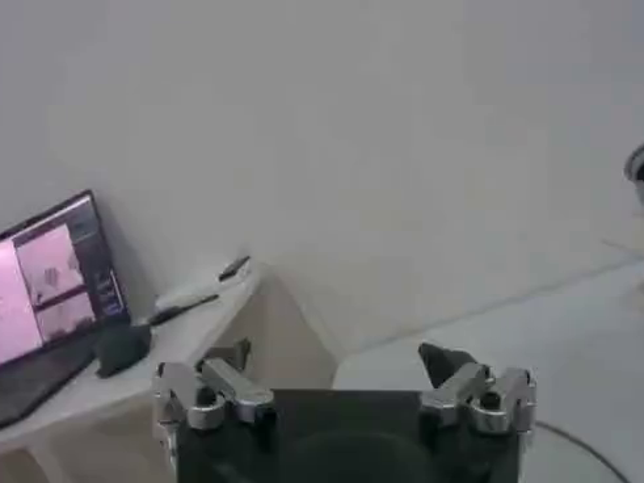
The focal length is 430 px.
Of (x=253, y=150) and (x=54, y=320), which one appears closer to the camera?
(x=253, y=150)

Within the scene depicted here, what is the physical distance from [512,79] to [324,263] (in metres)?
0.394

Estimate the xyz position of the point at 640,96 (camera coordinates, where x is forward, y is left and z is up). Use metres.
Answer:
(0.586, -0.429, 0.195)

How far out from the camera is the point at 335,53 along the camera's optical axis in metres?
0.639

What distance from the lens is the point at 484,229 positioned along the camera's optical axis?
0.675 m

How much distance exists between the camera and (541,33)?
0.583m

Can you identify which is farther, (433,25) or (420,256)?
(420,256)

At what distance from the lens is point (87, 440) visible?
950 millimetres

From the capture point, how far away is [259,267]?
74.0cm

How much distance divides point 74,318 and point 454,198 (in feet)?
2.229

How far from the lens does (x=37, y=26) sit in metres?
0.706

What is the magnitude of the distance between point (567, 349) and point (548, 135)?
298mm

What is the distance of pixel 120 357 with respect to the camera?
1.716 ft

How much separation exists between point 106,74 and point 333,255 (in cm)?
48.4

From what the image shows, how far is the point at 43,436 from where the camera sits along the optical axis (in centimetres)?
46.1

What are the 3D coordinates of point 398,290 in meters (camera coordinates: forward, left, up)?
(0.729, -0.127, -0.083)

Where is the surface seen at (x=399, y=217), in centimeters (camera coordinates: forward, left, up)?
(69.3, -12.3, 3.8)

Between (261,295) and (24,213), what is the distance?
0.487 m

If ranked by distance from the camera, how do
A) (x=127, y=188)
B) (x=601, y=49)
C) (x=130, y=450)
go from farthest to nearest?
(x=130, y=450) > (x=127, y=188) > (x=601, y=49)

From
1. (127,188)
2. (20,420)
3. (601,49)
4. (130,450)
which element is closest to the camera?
(20,420)

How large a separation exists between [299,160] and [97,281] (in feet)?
1.340

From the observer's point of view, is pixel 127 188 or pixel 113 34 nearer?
pixel 113 34

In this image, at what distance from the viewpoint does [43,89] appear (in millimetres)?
737
